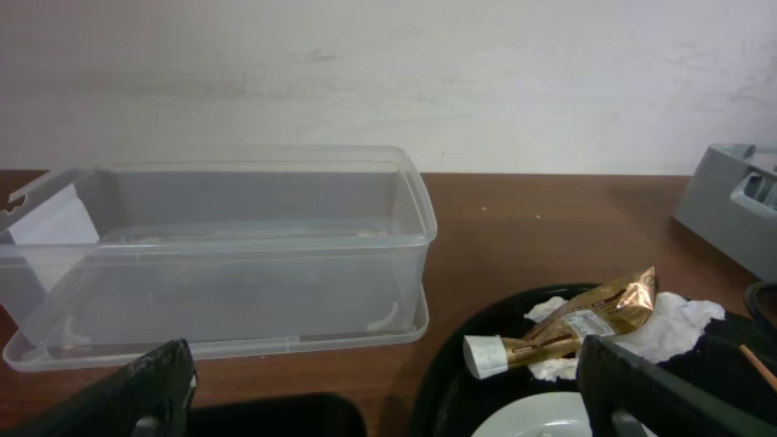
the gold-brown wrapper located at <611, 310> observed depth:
11.8 inches
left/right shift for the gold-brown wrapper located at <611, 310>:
Right: 6.7 inches
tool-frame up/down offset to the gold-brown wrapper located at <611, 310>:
Down: 4.8 inches
